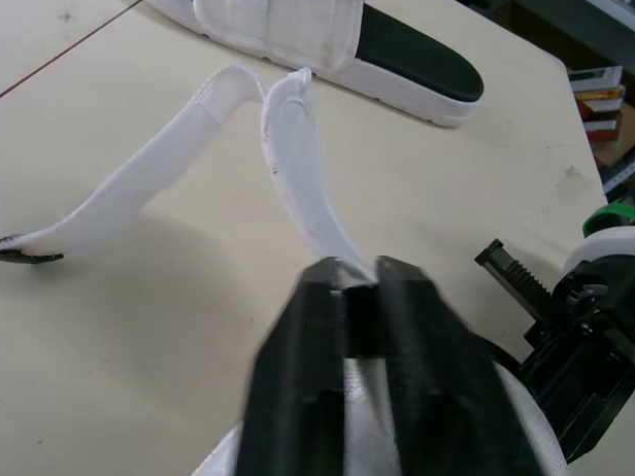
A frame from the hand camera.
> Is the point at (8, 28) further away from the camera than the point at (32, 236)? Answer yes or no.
yes
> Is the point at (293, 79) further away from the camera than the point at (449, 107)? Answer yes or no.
no
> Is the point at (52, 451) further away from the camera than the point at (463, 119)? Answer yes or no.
no
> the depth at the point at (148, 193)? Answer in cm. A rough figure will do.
13 centimeters
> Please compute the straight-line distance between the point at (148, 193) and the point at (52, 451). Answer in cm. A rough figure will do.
8 centimeters
